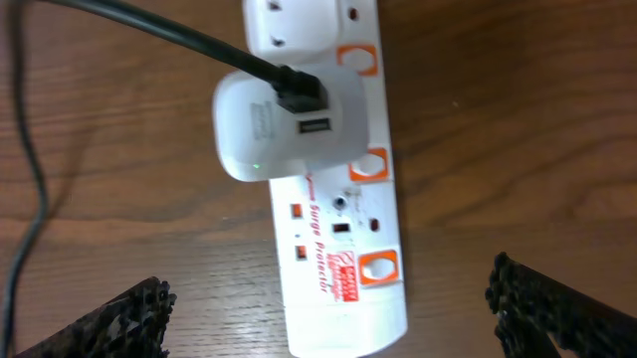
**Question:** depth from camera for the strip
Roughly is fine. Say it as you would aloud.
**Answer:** one hundred sixty-seven millimetres

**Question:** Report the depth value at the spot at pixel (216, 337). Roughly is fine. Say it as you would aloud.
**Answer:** two hundred four millimetres

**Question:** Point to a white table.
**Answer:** not visible

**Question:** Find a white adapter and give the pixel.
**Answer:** (290, 123)

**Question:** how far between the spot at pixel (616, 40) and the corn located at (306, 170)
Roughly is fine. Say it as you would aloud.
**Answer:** no corn in view

